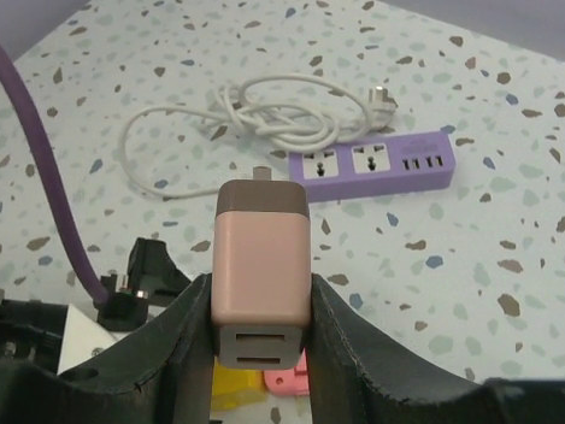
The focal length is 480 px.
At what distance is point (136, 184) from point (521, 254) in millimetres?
392

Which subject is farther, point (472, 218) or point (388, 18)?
point (388, 18)

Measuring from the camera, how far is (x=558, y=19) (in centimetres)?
54.6

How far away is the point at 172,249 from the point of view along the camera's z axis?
1.549 feet

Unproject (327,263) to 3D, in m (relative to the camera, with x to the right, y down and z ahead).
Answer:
(0.041, 0.048, 0.446)

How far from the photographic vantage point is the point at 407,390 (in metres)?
0.06

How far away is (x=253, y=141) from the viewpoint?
53.3cm

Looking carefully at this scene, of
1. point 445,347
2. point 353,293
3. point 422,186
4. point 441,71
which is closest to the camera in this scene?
point 445,347

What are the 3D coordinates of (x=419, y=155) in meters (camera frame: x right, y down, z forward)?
(0.131, -0.053, 0.461)

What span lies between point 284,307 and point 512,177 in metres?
0.42

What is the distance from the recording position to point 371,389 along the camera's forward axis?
2.55 inches

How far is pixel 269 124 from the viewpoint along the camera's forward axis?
1.664 feet

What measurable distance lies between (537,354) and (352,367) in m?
0.37

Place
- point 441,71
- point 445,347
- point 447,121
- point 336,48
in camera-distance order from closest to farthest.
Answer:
point 445,347, point 447,121, point 441,71, point 336,48

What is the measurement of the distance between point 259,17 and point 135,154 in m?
0.26

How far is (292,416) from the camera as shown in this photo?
379 millimetres

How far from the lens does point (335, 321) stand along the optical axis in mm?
102

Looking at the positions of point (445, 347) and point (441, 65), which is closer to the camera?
point (445, 347)

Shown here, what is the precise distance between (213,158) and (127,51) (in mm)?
239

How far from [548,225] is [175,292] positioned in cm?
34.5

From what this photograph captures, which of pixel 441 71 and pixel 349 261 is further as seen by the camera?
pixel 441 71

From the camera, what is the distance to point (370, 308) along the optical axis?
0.42m

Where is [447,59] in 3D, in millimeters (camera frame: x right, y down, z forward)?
(192, -177, 564)
